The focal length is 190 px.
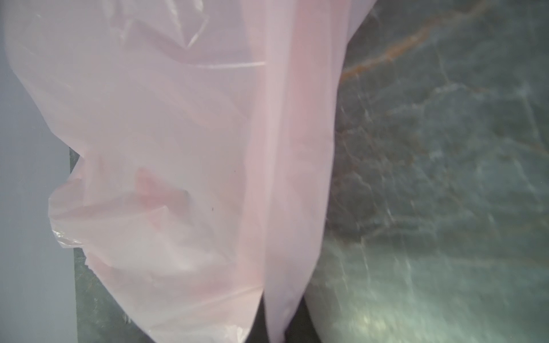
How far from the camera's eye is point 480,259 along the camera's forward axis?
9.2cm

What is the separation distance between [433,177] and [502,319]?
0.067 m

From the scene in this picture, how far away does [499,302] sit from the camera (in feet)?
0.294

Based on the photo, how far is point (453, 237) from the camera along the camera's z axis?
0.316ft

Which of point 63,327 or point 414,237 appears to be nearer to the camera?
point 414,237

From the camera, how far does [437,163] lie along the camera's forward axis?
0.322ft

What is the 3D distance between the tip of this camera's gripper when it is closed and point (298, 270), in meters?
0.045

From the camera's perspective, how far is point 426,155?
0.100 meters

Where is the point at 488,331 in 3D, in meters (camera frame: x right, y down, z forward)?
(0.100, 0.073, 0.092)

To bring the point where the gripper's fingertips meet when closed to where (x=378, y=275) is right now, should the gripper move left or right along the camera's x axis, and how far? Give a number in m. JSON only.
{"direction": "right", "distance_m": 0.059}

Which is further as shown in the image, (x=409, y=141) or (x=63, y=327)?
(x=63, y=327)

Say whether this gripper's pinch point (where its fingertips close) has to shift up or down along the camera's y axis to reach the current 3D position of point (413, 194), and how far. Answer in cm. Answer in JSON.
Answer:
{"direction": "up", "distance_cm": 3.8}

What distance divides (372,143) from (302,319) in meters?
0.089

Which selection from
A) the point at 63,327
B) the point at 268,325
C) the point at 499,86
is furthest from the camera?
the point at 63,327

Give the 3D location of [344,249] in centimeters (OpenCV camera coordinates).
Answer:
(4.1, 4.7, 12.0)

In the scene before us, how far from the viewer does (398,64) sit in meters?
0.104

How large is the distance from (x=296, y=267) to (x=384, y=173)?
8.1cm

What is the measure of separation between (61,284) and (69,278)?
0.079ft

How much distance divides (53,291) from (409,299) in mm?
522

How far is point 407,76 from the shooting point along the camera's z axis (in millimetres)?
103

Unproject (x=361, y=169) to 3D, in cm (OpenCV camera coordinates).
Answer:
(4.9, 0.0, 11.4)

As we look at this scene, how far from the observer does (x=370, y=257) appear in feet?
0.372

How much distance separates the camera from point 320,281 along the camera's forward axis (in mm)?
127

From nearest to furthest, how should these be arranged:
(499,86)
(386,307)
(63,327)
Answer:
1. (499,86)
2. (386,307)
3. (63,327)

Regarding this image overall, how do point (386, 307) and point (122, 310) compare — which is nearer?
point (386, 307)

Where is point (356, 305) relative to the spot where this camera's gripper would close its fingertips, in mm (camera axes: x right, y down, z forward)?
(49, 27, 24)

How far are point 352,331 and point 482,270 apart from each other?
3.00 inches
